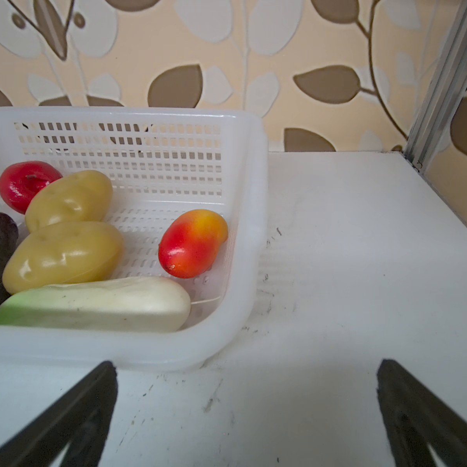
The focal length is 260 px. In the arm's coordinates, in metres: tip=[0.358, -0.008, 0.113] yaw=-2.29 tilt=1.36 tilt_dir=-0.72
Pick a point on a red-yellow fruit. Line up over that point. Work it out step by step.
Red-yellow fruit: at (195, 236)
Going straight down, the gripper lands at: (243, 458)
Offset right in the picture ≈ -0.043 m
Offset up in the picture ≈ 0.134 m
Picture right, in the arm's axes = (cos(yaw), sin(yaw)) = (cos(-2.29), sin(-2.29)) = (-0.659, -0.752)
Picture up, in the arm's axes = (-sin(yaw), cos(yaw)) = (0.752, -0.659)
Move = offset right × picture right + offset up × picture up = -0.043 × (-0.659, -0.752) + 0.134 × (0.752, -0.659) = (0.129, -0.056) m
New position = tip + move = (0.358, -0.008) + (0.129, -0.056) = (0.487, -0.064) m
Distance to move = √(0.129² + (-0.056)²) = 0.141 m
Lined up before moving (within 0.02 m)? 0.141 ≥ 0.02, so no
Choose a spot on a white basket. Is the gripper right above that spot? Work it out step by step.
White basket: at (179, 159)
Going straight down, the gripper lands at: (243, 458)
Offset right in the picture ≈ -0.079 m
Offset up in the picture ≈ 0.260 m
Picture right, in the arm's axes = (cos(yaw), sin(yaw)) = (cos(-2.29), sin(-2.29)) = (-0.659, -0.752)
Picture up, in the arm's axes = (-sin(yaw), cos(yaw)) = (0.752, -0.659)
Move = offset right × picture right + offset up × picture up = -0.079 × (-0.659, -0.752) + 0.260 × (0.752, -0.659) = (0.248, -0.112) m
New position = tip + move = (0.358, -0.008) + (0.248, -0.112) = (0.606, -0.120) m
Distance to move = √(0.248² + (-0.112)²) = 0.272 m
Lined up (within 0.02 m)? 0.272 ≥ 0.02, so no
